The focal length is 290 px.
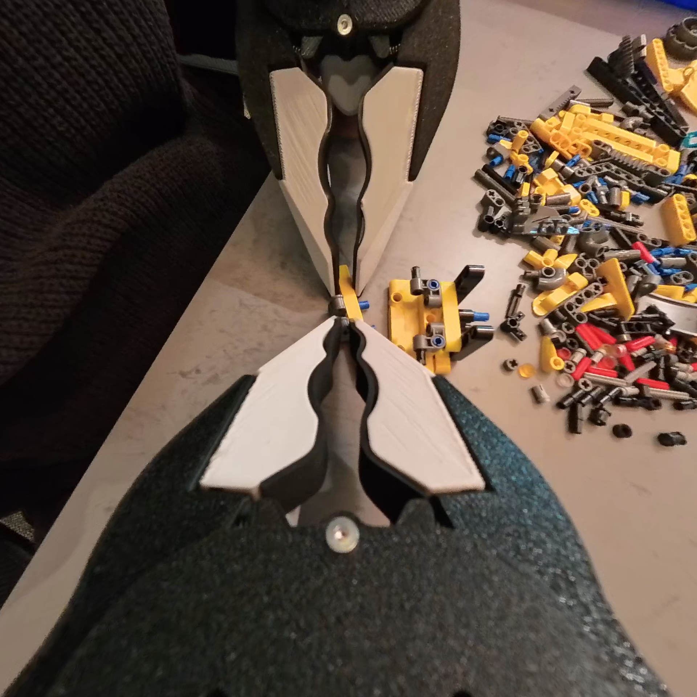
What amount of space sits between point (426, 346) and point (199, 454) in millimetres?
109

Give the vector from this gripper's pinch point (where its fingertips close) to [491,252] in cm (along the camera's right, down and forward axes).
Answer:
(9.5, -5.0, 4.2)

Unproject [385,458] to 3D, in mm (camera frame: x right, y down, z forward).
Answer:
(9, 26, 70)

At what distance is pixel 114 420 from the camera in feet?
0.568

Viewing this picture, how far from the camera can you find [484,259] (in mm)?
192

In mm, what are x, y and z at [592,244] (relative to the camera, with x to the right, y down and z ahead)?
(158, -67, 189)

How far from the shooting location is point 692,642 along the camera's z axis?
13.2 centimetres

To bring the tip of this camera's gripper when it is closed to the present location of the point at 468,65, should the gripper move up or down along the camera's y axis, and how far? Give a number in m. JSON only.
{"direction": "up", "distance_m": 0.231}

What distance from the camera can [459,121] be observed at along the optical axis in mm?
232

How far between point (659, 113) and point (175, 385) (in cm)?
41.1

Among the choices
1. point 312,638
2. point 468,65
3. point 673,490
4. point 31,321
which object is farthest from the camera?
point 468,65

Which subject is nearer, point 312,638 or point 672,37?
point 312,638

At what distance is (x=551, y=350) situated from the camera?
16.7cm

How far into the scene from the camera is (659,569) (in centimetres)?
14.1

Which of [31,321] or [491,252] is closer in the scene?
[31,321]

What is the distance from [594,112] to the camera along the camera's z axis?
0.791 feet

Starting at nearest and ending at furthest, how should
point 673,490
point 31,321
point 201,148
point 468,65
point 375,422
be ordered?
1. point 375,422
2. point 31,321
3. point 673,490
4. point 201,148
5. point 468,65

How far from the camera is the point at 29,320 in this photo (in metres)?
0.122

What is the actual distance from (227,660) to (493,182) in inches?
10.23

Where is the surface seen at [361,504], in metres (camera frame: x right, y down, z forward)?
(0.006, 0.076, 0.143)

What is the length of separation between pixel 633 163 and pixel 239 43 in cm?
26.8

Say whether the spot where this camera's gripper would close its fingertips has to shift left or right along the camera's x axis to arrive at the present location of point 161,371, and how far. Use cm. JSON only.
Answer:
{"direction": "left", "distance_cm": 10.1}

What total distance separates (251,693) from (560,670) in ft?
0.132

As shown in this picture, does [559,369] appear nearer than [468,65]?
Yes

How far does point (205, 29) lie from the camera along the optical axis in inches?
8.52

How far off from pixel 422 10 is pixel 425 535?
0.177 m

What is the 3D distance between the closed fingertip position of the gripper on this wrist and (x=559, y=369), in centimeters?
12.0
